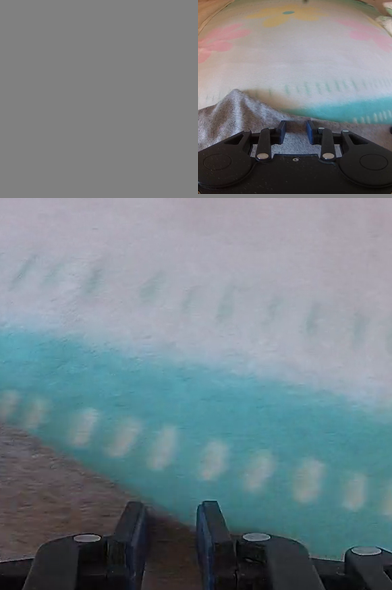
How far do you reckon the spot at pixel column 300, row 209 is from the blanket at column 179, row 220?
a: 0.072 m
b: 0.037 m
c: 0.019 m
a

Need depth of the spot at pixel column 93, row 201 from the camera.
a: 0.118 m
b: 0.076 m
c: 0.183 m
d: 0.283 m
d

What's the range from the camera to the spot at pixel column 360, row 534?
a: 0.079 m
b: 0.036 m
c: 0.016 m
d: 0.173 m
d

